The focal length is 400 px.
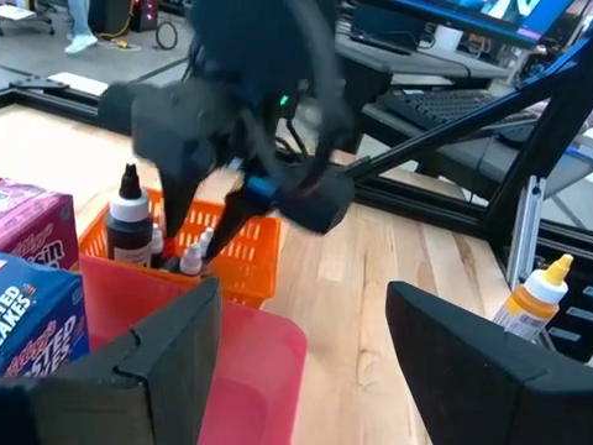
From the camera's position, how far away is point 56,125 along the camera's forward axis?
1.777ft

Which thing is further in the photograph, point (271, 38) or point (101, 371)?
point (271, 38)

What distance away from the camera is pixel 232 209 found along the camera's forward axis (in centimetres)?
27.7

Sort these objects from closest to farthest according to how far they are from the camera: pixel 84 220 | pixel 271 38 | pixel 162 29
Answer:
pixel 271 38, pixel 84 220, pixel 162 29

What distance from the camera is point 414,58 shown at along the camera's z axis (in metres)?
0.904

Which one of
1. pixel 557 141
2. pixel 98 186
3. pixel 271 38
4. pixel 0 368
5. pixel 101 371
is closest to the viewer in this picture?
pixel 101 371

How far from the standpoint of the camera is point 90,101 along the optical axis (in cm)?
60.7

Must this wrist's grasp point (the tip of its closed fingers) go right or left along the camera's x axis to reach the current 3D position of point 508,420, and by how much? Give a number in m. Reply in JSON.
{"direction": "right", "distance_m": 0.030}

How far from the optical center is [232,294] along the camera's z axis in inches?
11.47

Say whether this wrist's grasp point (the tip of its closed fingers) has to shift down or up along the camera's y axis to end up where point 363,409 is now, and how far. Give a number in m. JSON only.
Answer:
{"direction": "down", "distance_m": 0.120}

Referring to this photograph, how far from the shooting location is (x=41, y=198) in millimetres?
205

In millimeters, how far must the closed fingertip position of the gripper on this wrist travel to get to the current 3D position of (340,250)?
363

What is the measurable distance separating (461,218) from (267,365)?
0.412 m

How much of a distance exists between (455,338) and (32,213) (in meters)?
0.205

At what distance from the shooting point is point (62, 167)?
46.3 cm

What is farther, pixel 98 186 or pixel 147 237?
pixel 98 186

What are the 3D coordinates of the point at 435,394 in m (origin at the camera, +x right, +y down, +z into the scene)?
(0.029, 0.036, 0.084)

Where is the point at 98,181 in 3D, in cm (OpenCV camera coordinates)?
(-23.5, -4.9, 45.8)

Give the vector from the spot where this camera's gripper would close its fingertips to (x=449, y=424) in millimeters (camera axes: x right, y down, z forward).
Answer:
(27, 19, -30)

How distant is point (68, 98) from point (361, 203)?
482 millimetres

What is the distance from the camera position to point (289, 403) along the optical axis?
0.228 m

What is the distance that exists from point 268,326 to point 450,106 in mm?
660

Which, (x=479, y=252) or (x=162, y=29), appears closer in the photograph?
(x=479, y=252)

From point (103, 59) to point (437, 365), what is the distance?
3967 millimetres

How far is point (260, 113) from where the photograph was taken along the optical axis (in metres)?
0.242

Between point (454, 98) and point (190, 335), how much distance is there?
881mm

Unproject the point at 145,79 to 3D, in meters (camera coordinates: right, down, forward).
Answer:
(-1.247, -1.174, 3.211)
